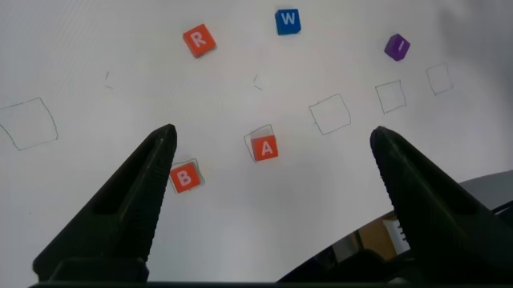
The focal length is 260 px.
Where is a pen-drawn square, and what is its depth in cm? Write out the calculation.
Pixel: (330, 111)
Endpoints: (324, 100), (338, 129)
Span in pixels = √((338 - 324)² + (129 - 100)²) = 32 px
True span ≈ 4.9 cm
Distance = focal length · true span / span in pixels = 260 · 4.9 / 32 = 39.8 cm
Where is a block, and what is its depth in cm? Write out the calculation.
Pixel: (198, 39)
Endpoints: (192, 29), (205, 51)
Span in pixels = √((205 - 192)² + (51 - 29)²) = 26 px
True span ≈ 3.0 cm
Distance = focal length · true span / span in pixels = 260 · 3.0 / 26 = 30.0 cm
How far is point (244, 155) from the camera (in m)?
0.352
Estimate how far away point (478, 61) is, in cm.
47.3
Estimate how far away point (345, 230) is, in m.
0.396
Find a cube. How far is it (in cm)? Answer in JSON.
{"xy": [397, 45], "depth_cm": 40.3}
